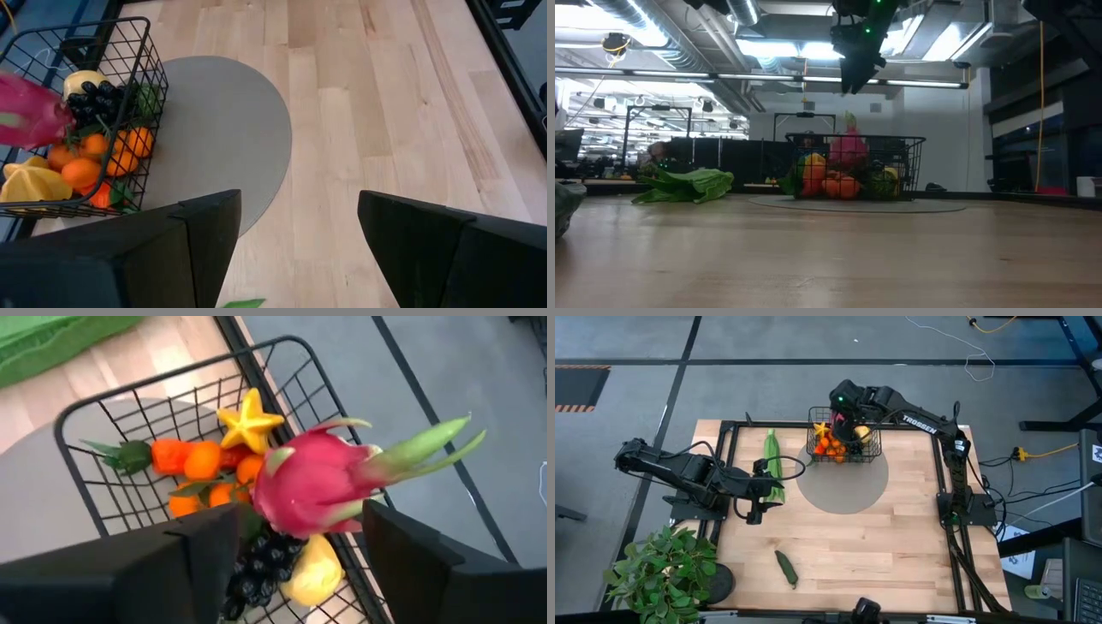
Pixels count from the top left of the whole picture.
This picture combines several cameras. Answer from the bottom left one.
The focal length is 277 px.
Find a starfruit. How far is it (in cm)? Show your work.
Position in the image: (247, 420)
Edges: (223, 448), (263, 411)
Apparent span = √((263 - 223)² + (448 - 411)²) = 54 px
Physical span ≈ 5.2 cm
Depth = focal length × physical span / apparent span = 277 × 5.2 / 54 = 26.7 cm
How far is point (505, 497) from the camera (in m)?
1.46
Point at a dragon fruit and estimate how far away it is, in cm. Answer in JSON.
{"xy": [316, 483], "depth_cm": 17.2}
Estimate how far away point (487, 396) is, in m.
1.57
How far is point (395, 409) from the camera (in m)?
1.36
